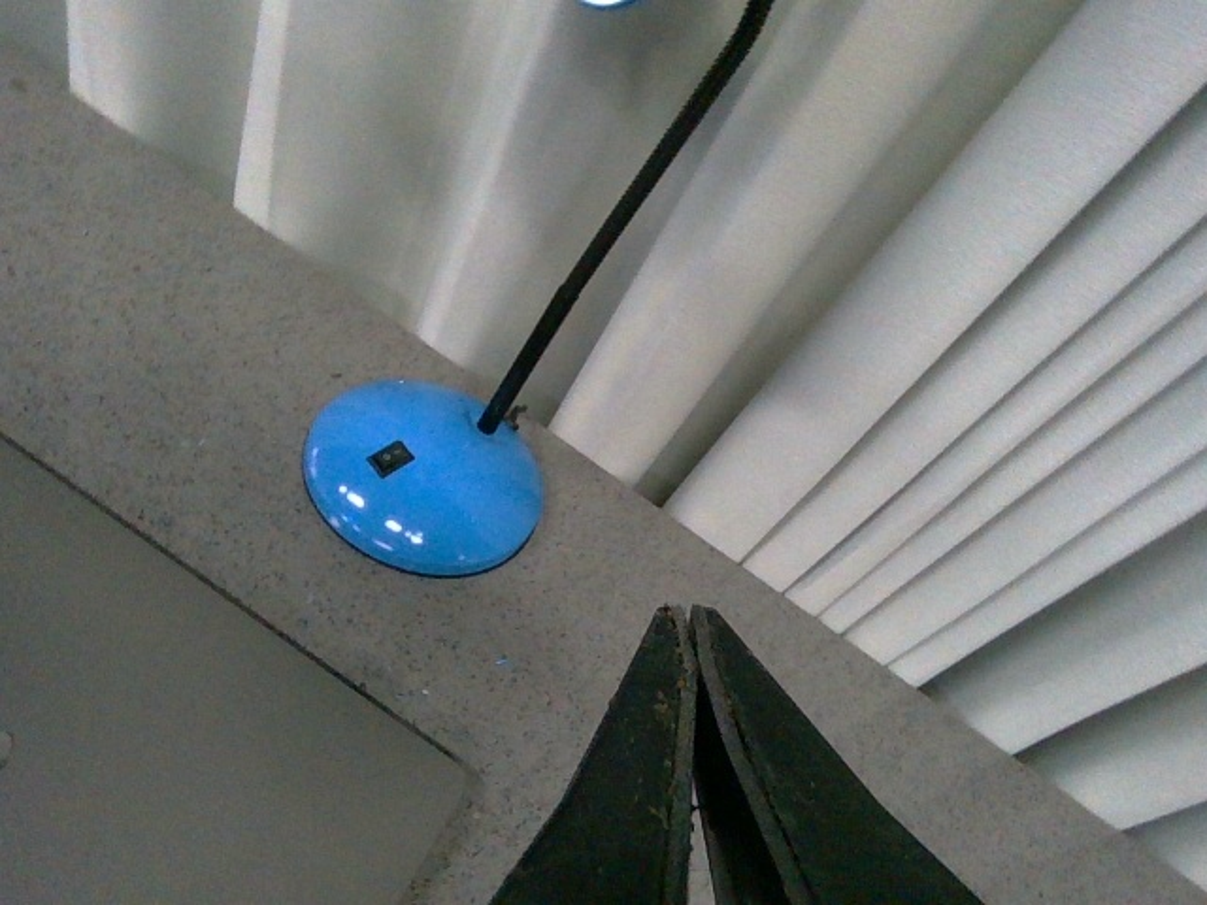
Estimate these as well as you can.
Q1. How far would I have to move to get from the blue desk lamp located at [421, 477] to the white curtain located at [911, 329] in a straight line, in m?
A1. 0.267

